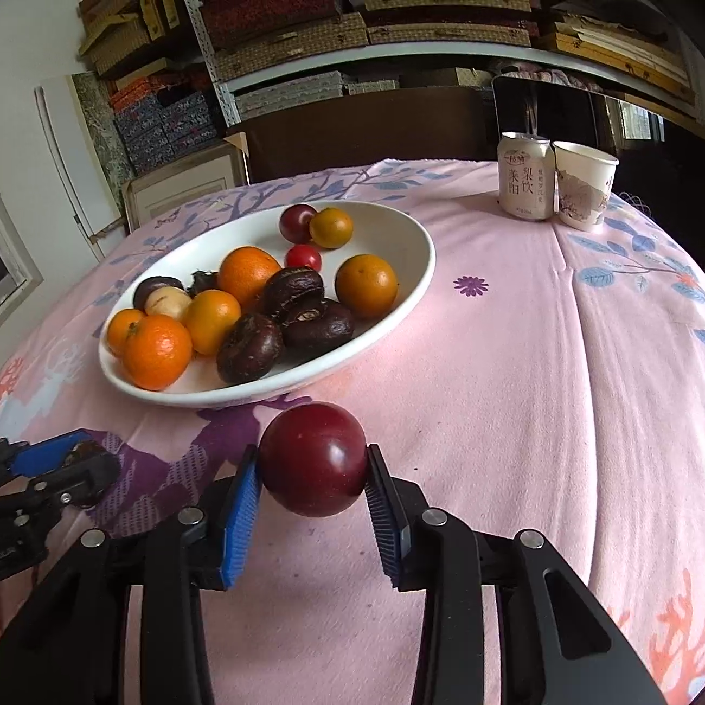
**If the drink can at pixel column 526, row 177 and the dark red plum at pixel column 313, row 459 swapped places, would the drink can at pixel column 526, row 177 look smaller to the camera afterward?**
no

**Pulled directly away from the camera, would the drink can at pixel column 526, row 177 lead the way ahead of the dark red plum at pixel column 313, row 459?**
yes

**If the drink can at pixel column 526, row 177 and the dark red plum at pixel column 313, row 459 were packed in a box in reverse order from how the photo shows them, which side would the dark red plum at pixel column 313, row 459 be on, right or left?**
right

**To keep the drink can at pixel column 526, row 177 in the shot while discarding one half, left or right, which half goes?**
left

